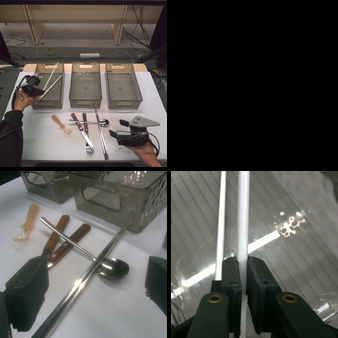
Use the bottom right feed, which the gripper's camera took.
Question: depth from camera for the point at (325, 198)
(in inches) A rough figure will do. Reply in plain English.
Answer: About 6 inches from the camera.

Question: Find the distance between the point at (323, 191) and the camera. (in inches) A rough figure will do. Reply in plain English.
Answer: 6 inches.

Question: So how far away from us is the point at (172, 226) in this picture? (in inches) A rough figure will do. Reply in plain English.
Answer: The camera is 6 inches from the point at (172, 226).

